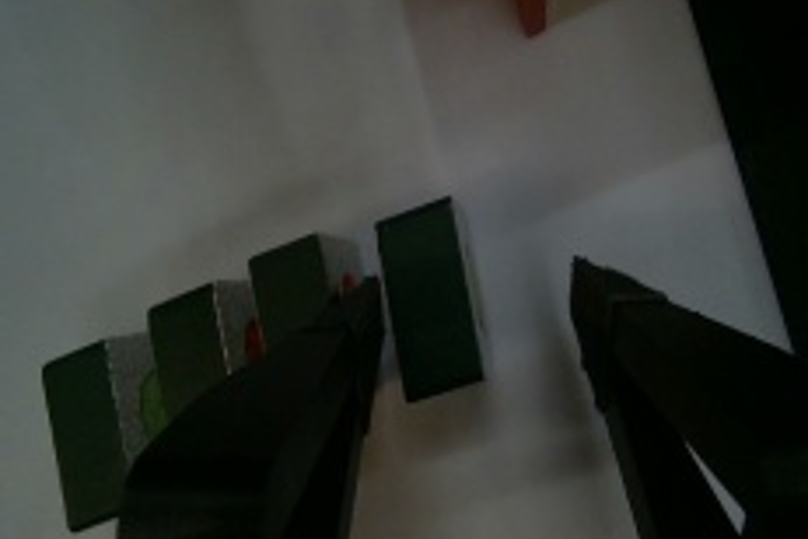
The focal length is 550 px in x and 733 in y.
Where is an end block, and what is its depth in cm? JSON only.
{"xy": [428, 302], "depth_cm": 12.9}
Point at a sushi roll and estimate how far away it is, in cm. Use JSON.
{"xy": [211, 344], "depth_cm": 13.6}
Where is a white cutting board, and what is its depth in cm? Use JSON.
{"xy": [211, 99], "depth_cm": 18.7}
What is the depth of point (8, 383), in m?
0.19
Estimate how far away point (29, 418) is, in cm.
19.1
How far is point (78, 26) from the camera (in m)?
0.19
